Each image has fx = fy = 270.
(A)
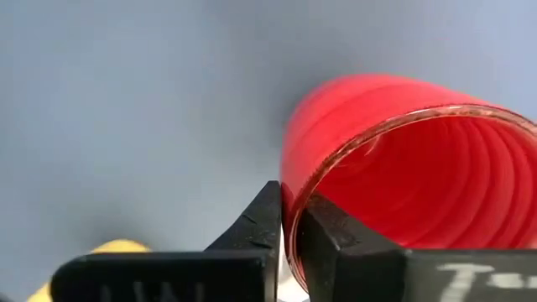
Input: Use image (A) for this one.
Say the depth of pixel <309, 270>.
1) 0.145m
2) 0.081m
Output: 2) 0.081m
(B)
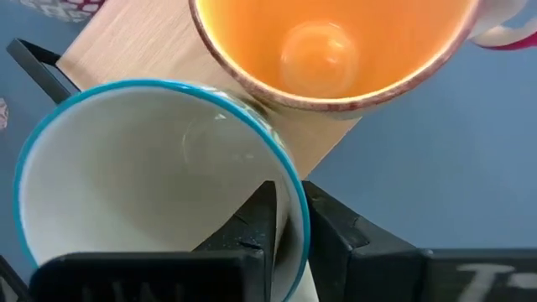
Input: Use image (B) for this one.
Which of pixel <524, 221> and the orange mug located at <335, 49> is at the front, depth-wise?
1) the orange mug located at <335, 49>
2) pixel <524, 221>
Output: 1) the orange mug located at <335, 49>
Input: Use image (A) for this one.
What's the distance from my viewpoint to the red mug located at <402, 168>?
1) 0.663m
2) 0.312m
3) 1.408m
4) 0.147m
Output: 4) 0.147m
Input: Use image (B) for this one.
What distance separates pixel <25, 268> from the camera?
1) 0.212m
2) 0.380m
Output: 2) 0.380m
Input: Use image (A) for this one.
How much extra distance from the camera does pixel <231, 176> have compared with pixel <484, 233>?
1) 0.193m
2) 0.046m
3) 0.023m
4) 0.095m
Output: 4) 0.095m
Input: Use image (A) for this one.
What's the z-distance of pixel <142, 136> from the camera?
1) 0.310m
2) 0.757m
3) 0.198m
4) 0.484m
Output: 3) 0.198m
